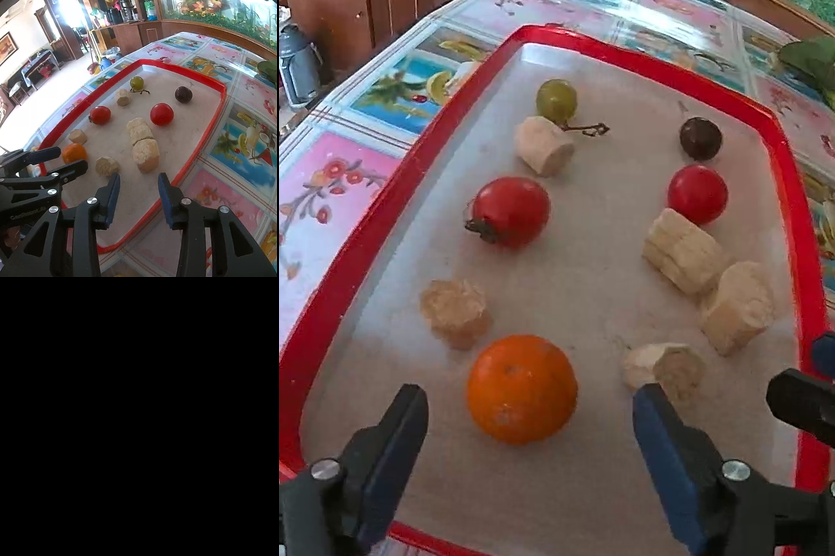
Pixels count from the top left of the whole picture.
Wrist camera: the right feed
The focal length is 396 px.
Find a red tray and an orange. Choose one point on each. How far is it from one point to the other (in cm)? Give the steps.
Red tray: at (294, 343), depth ≈ 11.5 cm
Orange: at (522, 389), depth ≈ 11.4 cm
Difference in the image plane ≈ 7.7 cm
Depth difference = 11.5 - 11.4 = 0.1 cm
Straight-line distance = sqrt(difference in the image plane^2 + depth difference^2) = sqrt(7.7^2 + 0.1^2) = 7.7 cm
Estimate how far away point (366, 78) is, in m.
0.215
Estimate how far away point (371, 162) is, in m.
0.189
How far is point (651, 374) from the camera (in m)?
0.128
